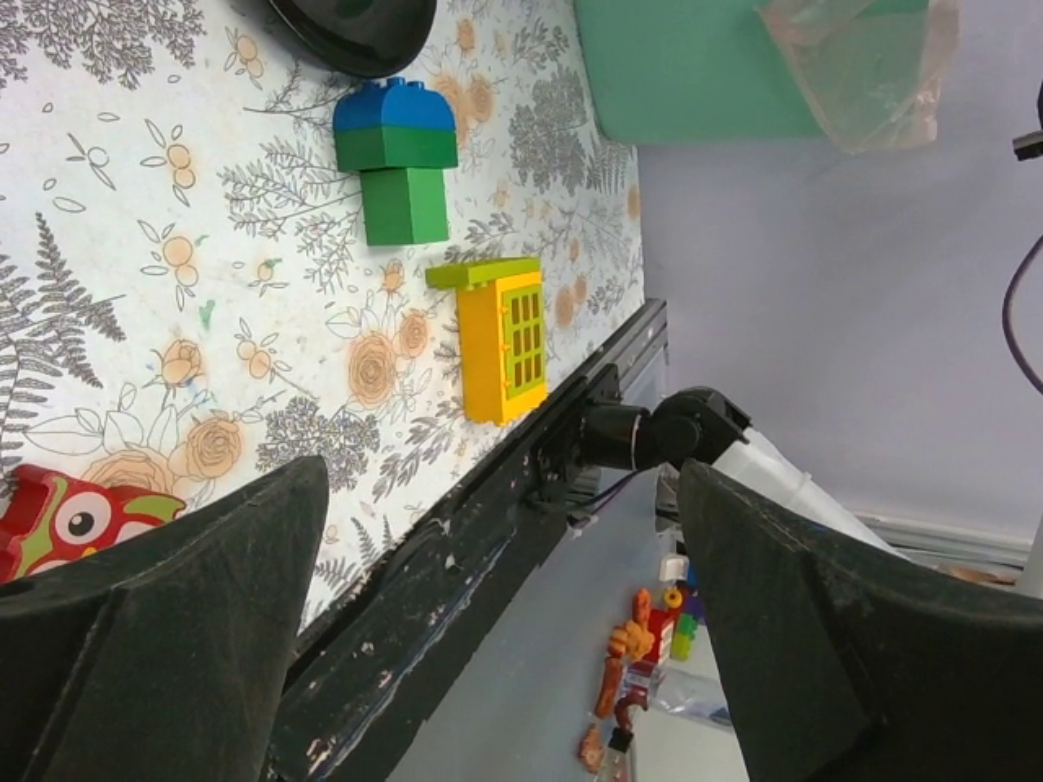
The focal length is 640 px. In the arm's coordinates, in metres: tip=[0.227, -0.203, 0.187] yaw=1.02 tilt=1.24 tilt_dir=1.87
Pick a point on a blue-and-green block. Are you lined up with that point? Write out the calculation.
Blue-and-green block: at (403, 199)
Where the gripper would land if it went straight down: (90, 426)
Offset right in the picture ≈ 0.141 m
Offset up in the picture ≈ 0.102 m
Picture right, in the arm's axes = (cos(yaw), sin(yaw)) = (cos(1.02), sin(1.02)) = (0.523, 0.852)
Picture up, in the arm's axes = (-sin(yaw), cos(yaw)) = (-0.852, 0.523)
Move = offset right × picture right + offset up × picture up = 0.141 × (0.523, 0.852) + 0.102 × (-0.852, 0.523) = (-0.013, 0.173) m
Target = tip + move = (0.227, -0.203) + (-0.013, 0.173) = (0.214, -0.030) m
Distance to move = √((-0.013)² + 0.173²) = 0.173 m
Lined up (within 0.02 m)? 0.173 ≥ 0.02, so no
